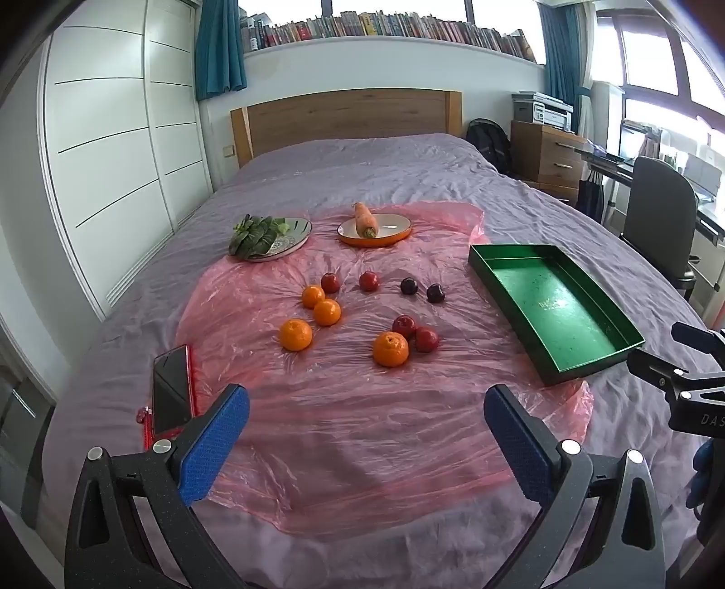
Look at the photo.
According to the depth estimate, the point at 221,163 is 1.64 m from the camera.
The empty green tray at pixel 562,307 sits 0.38 m from the camera.
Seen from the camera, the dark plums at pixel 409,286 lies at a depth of 0.43 m.
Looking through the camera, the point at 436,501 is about 0.20 m away.
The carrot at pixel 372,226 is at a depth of 0.58 m.
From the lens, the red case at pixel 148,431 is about 0.26 m away.
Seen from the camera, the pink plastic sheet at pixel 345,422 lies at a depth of 0.27 m.
